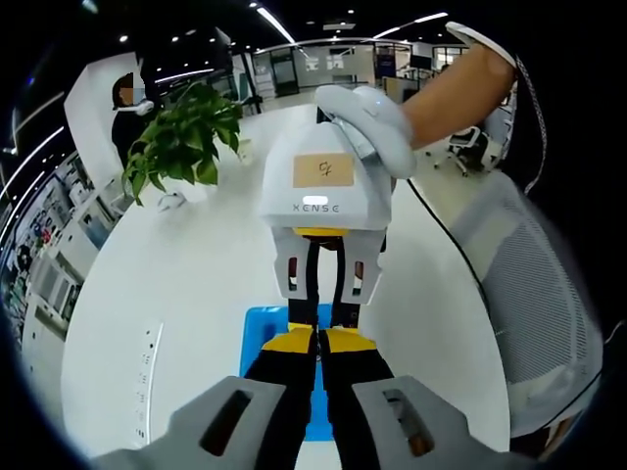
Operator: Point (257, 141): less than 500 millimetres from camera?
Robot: No
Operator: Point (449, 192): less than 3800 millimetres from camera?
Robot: Yes
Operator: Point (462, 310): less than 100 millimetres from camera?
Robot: No
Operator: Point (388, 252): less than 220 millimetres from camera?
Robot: No
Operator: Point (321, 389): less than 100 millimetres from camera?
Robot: No
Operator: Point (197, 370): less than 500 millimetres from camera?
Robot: Yes
